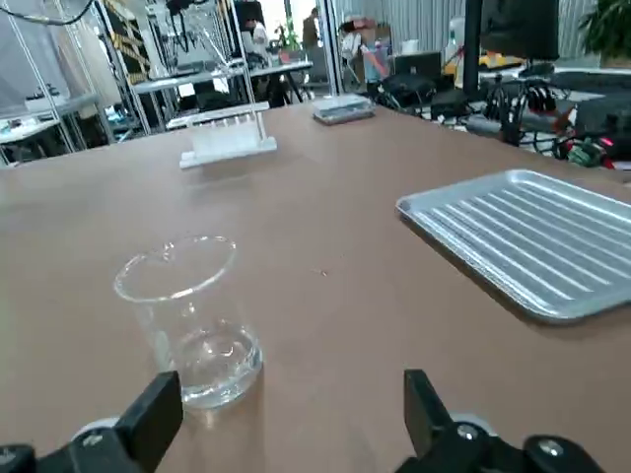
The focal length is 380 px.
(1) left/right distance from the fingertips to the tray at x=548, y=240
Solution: 23.4 cm right
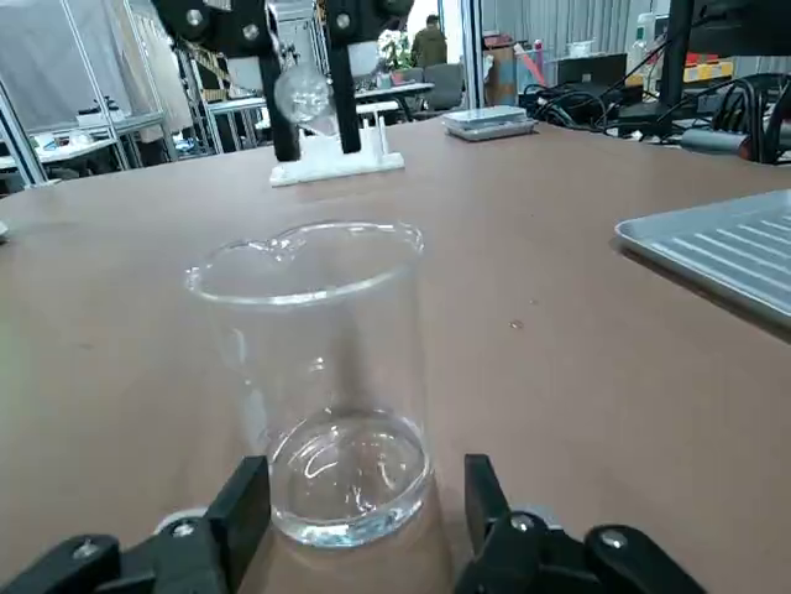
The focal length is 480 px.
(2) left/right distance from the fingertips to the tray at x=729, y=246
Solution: 24.8 cm right
